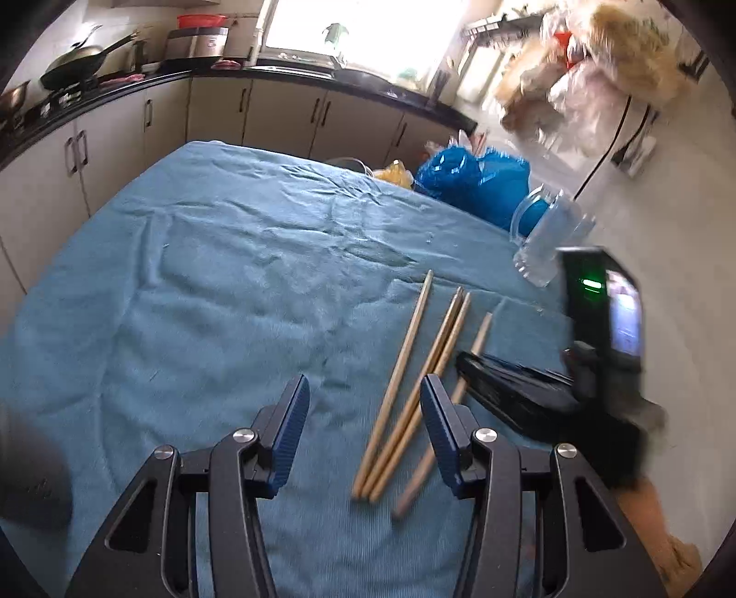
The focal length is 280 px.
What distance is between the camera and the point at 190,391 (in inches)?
5.94

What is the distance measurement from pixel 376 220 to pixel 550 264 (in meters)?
0.296

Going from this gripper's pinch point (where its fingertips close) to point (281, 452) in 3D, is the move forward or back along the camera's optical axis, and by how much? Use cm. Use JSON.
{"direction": "back", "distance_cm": 5.6}

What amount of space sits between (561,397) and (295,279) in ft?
0.712

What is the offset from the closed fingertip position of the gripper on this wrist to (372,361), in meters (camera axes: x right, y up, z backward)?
(0.005, -0.006, -0.085)

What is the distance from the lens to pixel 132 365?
0.142m

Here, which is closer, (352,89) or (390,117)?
(352,89)

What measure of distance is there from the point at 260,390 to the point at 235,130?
144.5cm

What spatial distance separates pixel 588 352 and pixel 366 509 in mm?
152

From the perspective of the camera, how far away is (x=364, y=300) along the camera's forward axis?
25.4cm

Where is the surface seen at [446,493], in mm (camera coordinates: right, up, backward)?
(57, -130, -162)

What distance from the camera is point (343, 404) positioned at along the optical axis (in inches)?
7.28

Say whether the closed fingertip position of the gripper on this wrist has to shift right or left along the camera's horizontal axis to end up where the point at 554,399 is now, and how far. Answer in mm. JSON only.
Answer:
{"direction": "right", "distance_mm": 88}

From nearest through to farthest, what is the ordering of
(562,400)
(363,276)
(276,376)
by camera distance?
(562,400) < (276,376) < (363,276)

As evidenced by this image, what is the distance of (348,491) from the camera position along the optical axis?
14.7 cm

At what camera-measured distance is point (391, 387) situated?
7.95 inches

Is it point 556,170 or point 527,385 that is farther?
point 556,170

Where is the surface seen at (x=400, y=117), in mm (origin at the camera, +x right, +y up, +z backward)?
(161, 873, -1084)

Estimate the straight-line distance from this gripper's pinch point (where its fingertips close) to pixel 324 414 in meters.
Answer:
0.063

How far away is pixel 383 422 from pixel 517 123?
3.396 feet

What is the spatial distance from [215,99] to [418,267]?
4.615 feet

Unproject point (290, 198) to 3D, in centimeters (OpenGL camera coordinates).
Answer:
(-9.4, 13.5, -32.4)

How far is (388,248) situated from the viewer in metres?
0.315

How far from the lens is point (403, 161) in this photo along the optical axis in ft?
4.085

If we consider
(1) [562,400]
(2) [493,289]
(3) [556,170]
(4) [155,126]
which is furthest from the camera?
(4) [155,126]

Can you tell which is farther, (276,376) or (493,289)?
(493,289)

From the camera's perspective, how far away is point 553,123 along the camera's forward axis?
56.7cm
